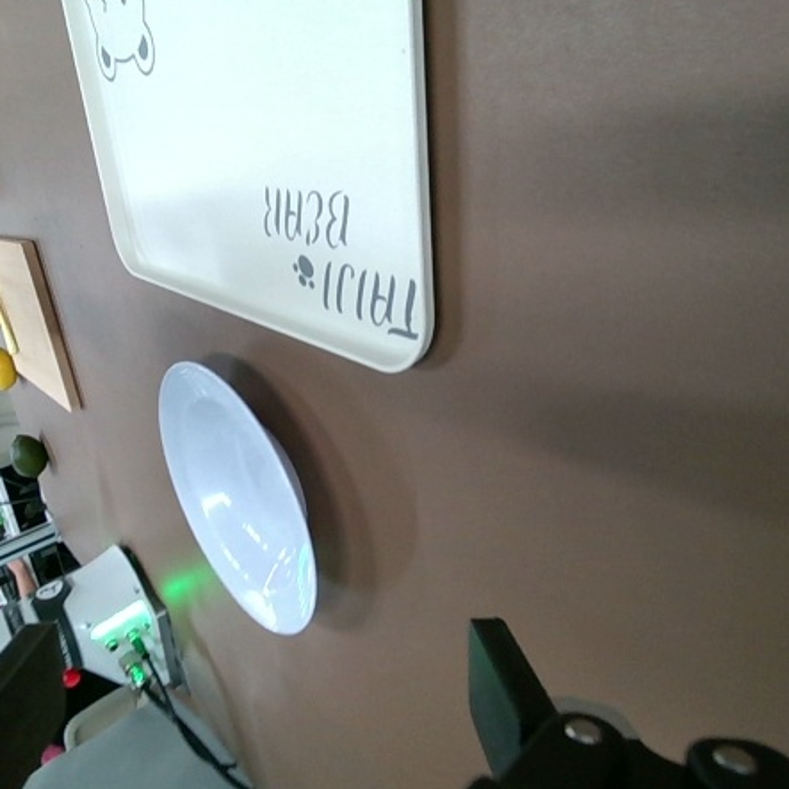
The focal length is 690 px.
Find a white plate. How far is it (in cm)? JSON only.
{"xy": [230, 472], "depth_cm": 56.5}
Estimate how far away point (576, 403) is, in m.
0.274
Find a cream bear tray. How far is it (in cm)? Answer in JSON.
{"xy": [250, 77], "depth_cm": 37.9}
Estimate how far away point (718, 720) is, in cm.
26.6
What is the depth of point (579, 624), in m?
0.312
